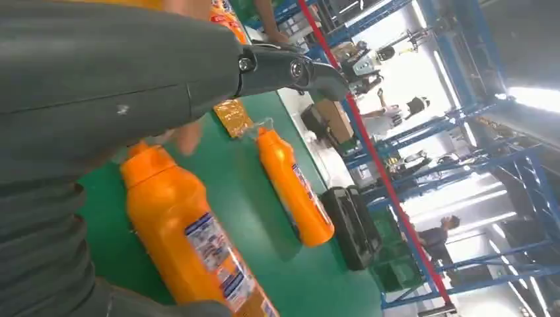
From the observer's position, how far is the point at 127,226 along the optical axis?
278mm

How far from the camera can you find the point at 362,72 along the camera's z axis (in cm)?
329.1

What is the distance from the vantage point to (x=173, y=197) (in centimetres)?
26.5

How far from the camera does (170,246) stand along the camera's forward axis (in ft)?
0.843

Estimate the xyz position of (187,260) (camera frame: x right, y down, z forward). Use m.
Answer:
(-0.088, 0.092, 0.258)

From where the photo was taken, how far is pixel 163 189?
263mm

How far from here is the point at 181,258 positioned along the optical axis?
0.845ft

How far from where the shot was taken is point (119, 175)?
293 millimetres

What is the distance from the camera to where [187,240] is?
0.262 m

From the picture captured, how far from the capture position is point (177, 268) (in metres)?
0.256

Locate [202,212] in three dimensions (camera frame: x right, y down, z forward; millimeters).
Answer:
(-83, 53, 285)
